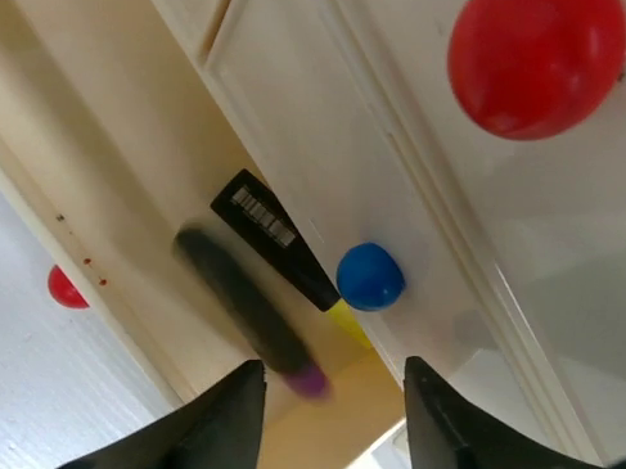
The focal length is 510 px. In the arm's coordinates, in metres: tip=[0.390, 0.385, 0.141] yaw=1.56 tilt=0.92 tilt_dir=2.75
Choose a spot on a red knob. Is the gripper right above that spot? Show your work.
Red knob: pixel (537, 55)
Going straight down, the gripper lands at: (243, 335)
Offset right in the image ≈ -0.018 m (measured in the arm's xy plane; from this camera angle, the point appears right of the landing spot)
Offset up in the image ≈ 0.049 m
Image right, in the arm's axes = (cos(yaw), sin(yaw)) = (cos(1.56), sin(1.56)) = (0.011, 1.000)
Image up, in the arm's axes = (-sin(yaw), cos(yaw)) = (-1.000, 0.011)
Move = offset right × image right + offset up × image up = -0.018 × (0.011, 1.000) + 0.049 × (-1.000, 0.011) = (-0.049, -0.017) m
New position = tip + move = (0.390, 0.385) + (-0.049, -0.017) = (0.341, 0.368) m
Distance to move = √((-0.049)² + (-0.017)²) = 0.052 m
Lined up (within 0.02 m)? 0.052 ≥ 0.02, so no
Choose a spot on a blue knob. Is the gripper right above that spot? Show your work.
Blue knob: pixel (369, 275)
Going straight down, the gripper lands at: (243, 335)
Offset right in the image ≈ 0.004 m
Offset up in the image ≈ 0.027 m
Image right, in the arm's axes = (cos(yaw), sin(yaw)) = (cos(1.56), sin(1.56)) = (0.011, 1.000)
Image up, in the arm's axes = (-sin(yaw), cos(yaw)) = (-1.000, 0.011)
Move = offset right × image right + offset up × image up = 0.004 × (0.011, 1.000) + 0.027 × (-1.000, 0.011) = (-0.027, 0.004) m
New position = tip + move = (0.390, 0.385) + (-0.027, 0.004) = (0.363, 0.389) m
Distance to move = √((-0.027)² + 0.004²) = 0.027 m
Lined up (within 0.02 m)? 0.027 ≥ 0.02, so no
